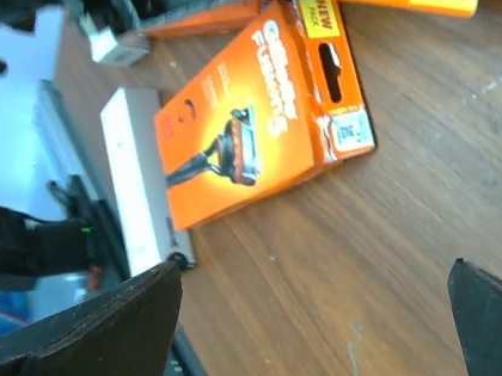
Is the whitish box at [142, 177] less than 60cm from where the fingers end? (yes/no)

yes

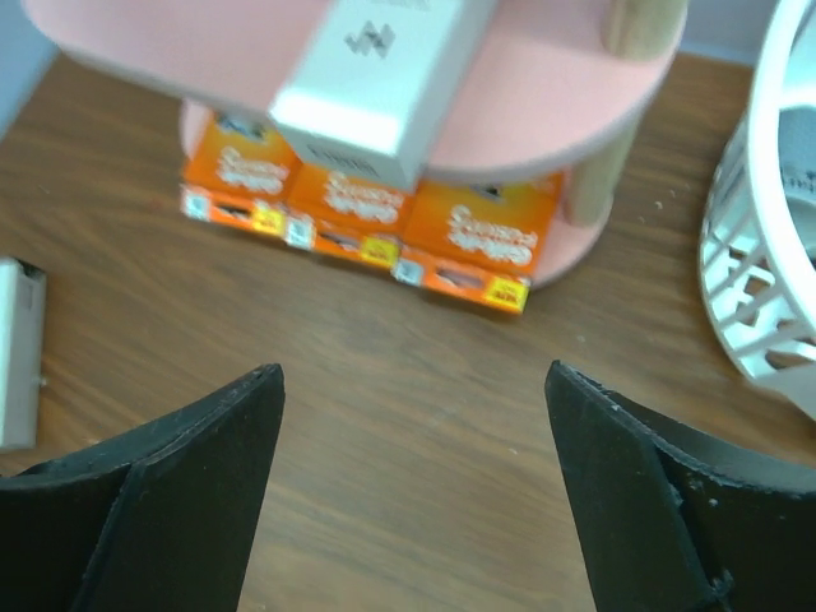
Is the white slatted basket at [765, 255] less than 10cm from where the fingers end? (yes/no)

no

